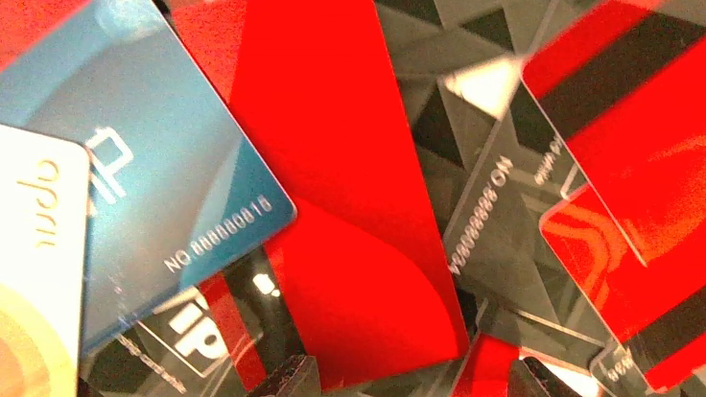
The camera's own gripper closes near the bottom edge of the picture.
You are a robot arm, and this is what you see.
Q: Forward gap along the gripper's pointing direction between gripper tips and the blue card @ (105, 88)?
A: 11 millimeters
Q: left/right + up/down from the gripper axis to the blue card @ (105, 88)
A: 61 millimeters left and 62 millimeters up
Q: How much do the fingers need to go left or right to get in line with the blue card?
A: 61 millimeters left
